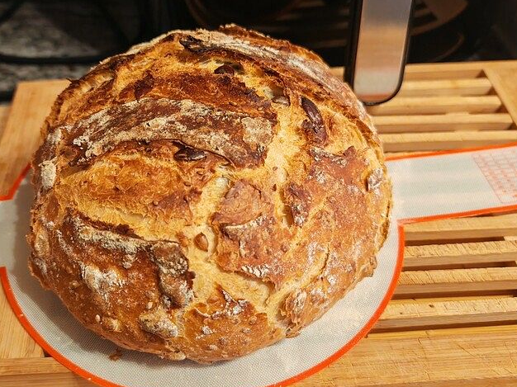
For this image, determine the depth of the round white baking mat.
A) 1.772 m
B) 0.868 m
C) 0.208 m
D) 0.425 m
Answer:
D)
